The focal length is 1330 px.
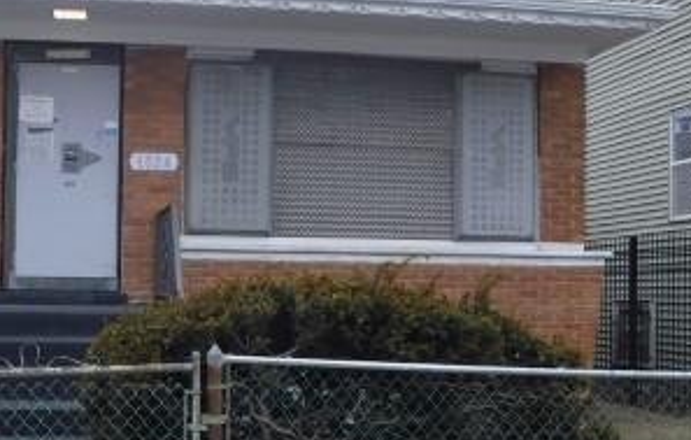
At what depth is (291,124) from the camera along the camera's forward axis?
1132 cm

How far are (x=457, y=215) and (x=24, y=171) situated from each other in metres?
3.73

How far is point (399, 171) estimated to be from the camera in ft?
37.9

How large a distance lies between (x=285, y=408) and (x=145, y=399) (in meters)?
0.65

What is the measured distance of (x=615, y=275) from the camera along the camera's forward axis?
16889 millimetres

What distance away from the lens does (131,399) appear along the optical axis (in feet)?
20.0

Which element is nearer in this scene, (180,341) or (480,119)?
(180,341)

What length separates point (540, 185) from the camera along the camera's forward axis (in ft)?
38.6

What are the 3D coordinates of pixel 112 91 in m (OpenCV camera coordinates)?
(-1.95, -1.07, 10.96)

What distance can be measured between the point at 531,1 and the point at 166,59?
305cm

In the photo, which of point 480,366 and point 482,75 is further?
point 482,75

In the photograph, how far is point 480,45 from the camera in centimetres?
1149

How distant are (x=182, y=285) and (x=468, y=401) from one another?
4.09 m

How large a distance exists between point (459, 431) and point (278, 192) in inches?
204

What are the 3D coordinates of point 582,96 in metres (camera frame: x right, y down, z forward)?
(2.11, -1.11, 11.96)

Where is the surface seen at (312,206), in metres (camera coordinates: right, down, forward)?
(-0.28, -0.12, 11.37)

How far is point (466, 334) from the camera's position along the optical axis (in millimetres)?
6584

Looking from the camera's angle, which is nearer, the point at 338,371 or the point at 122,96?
the point at 338,371

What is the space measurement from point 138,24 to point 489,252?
350cm

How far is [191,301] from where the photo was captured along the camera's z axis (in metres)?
6.55

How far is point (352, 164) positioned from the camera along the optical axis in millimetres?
11448
